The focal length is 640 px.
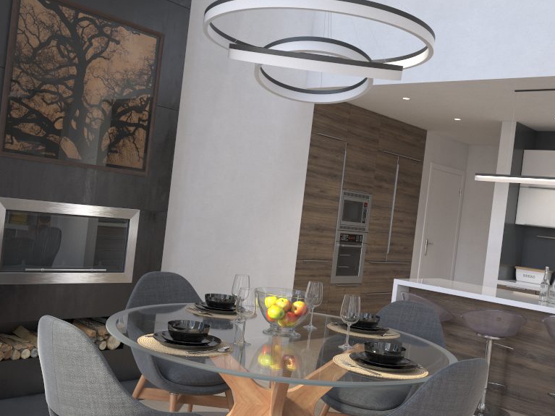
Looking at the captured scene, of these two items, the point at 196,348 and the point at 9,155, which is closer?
the point at 196,348

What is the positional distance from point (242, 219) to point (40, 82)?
7.55ft

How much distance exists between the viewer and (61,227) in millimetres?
4034

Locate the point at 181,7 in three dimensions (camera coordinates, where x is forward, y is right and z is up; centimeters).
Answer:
(458, -68, 142)

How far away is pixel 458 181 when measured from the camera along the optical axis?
28.5 ft

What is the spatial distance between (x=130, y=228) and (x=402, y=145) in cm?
410

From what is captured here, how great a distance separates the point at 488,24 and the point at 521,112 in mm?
1419

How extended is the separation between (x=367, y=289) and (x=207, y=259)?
252 centimetres

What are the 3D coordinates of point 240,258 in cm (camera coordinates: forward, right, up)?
(569, -33, -45)

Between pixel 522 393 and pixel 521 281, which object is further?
pixel 521 281

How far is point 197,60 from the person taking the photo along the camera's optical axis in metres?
5.14

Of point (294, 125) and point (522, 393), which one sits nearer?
point (522, 393)

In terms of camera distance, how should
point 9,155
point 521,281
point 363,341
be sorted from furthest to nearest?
1. point 521,281
2. point 9,155
3. point 363,341

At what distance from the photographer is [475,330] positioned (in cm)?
465

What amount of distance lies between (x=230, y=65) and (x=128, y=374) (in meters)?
2.61

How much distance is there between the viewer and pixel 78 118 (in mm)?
4033

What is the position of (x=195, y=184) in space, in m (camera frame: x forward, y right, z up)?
(5.23, -0.67, 0.19)

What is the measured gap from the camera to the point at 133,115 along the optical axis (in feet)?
14.2

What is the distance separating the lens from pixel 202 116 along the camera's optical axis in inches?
206

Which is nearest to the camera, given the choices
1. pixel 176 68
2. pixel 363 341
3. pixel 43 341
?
pixel 43 341

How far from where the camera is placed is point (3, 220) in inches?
147

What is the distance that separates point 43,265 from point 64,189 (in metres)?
0.48

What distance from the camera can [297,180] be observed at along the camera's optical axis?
6182 mm
